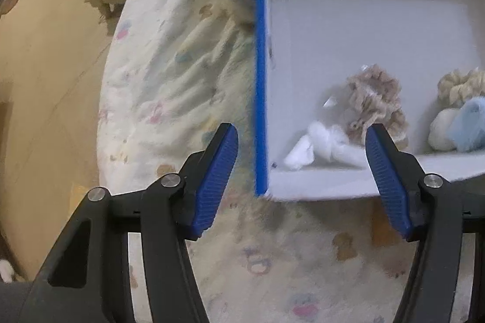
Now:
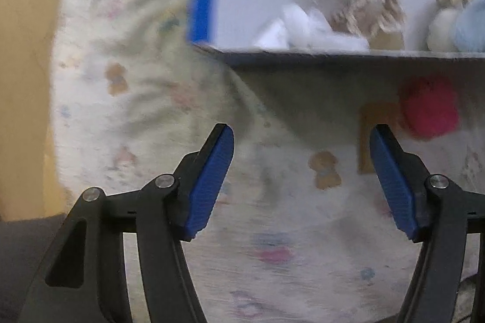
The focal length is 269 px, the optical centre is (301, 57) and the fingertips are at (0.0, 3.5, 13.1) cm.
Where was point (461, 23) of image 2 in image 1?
[455, 125]
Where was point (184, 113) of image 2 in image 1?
[230, 208]
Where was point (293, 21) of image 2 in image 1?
[317, 137]
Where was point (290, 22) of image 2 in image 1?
[314, 137]
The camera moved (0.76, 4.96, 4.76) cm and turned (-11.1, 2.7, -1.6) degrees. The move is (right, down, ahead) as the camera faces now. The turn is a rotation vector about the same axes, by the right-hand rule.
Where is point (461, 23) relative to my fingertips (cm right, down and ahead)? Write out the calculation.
Match in image 1: (455, 125)
Lens distortion: too large to triangulate
Depth by eye ≈ 18.1 cm
Right of the camera ≈ 12.4 cm
Down from the camera ≈ -2.6 cm
Offset = (right, down, depth) − fingertips = (12.4, -2.6, 18.1) − (0.0, 3.5, 13.1) = (12.4, -6.1, 5.0) cm
Between the fingers? no
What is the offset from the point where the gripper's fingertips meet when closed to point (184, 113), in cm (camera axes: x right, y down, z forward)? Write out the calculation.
Match in image 1: (230, 208)
Lens distortion: large, but it has little effect on this depth
With the camera's turn undone = (230, 208) rotated by (11.1, -2.7, 1.6) degrees = (219, 145)
Shift in x = 219 − 184 = 35 px
Pixels from centre = 219 − 301 = -82 px
Depth = (focal length × move right − pixels from centre × move ahead) ÷ shift = (269 × 0.76 − (-82) × 4.76) ÷ 35 = (204.44 − (-390.32)) ÷ 35 = 594.76 ÷ 35 = 17.0 cm
Right of the camera ≈ -8.1 cm
Down from the camera ≈ 3.9 cm
Offset = (right, down, depth) − fingertips = (-8.1, 3.9, 17.0) − (0.0, 3.5, 13.1) = (-8.1, 0.4, 3.9) cm
Between the fingers? no
